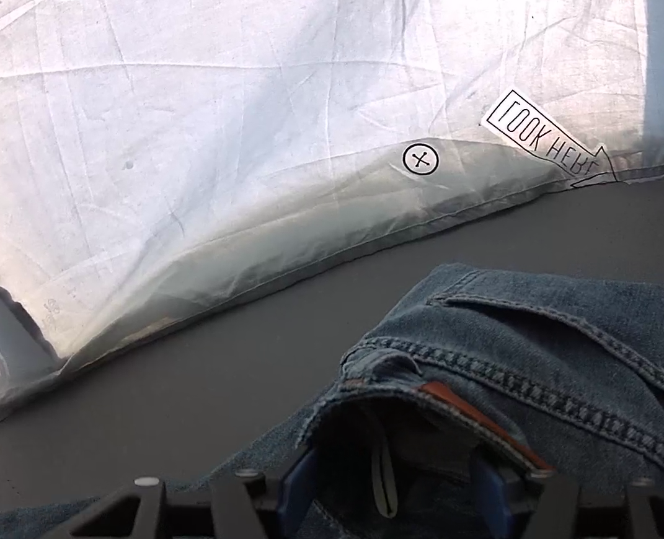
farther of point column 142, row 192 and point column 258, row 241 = Point column 258, row 241.
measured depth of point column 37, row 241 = 0.31 m.
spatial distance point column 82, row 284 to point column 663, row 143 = 0.55 m.
